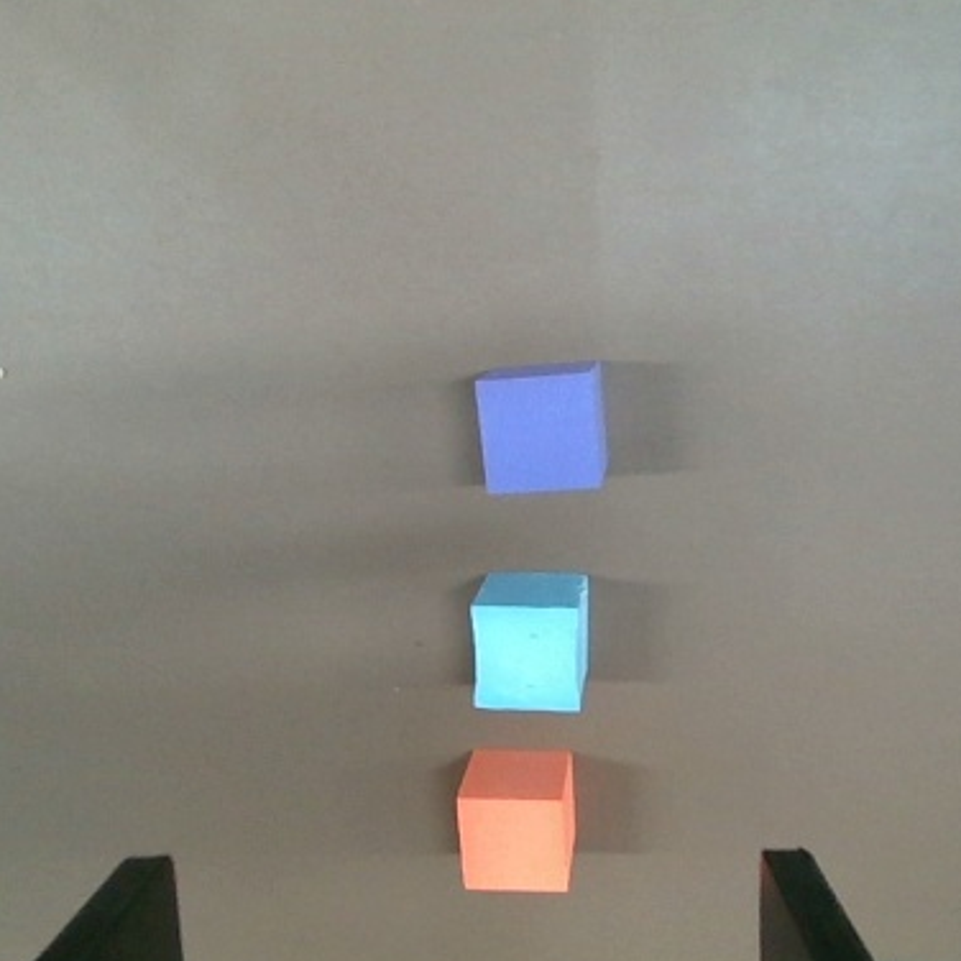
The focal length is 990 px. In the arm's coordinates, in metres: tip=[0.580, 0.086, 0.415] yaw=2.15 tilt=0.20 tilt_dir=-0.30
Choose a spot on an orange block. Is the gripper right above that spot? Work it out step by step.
Orange block: at (515, 803)
Spot straight below the gripper: (623, 435)
Error right in the image ~ -0.057 m
Error up in the image ~ -0.206 m
Image right, in the arm's axes = (cos(yaw), sin(yaw)) = (cos(2.15), sin(2.15)) = (-0.547, 0.837)
Image up, in the arm's axes = (-sin(yaw), cos(yaw)) = (-0.837, -0.547)
Move = error right * image right + error up * image up = -0.057 * (-0.547, 0.837) + (-0.206) * (-0.837, -0.547) = (0.204, 0.065) m
New position = tip + move = (0.580, 0.086) + (0.204, 0.065) = (0.784, 0.151) m
Length of the move = sqrt(0.204**2 + 0.065**2) = 0.214 m
Lined up (within 0.02 m)? 0.214 >= 0.02, so no
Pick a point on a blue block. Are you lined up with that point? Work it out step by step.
Blue block: at (525, 612)
Spot straight below the gripper: (623, 435)
Error right in the image ~ -0.049 m
Error up in the image ~ -0.088 m
Image right, in the arm's axes = (cos(yaw), sin(yaw)) = (cos(2.15), sin(2.15)) = (-0.547, 0.837)
Image up, in the arm's axes = (-sin(yaw), cos(yaw)) = (-0.837, -0.547)
Move = error right * image right + error up * image up = -0.049 * (-0.547, 0.837) + (-0.088) * (-0.837, -0.547) = (0.100, 0.007) m
New position = tip + move = (0.580, 0.086) + (0.100, 0.007) = (0.680, 0.093) m
Length of the move = sqrt(0.100**2 + 0.007**2) = 0.100 m
Lined up (within 0.02 m)? 0.100 >= 0.02, so no
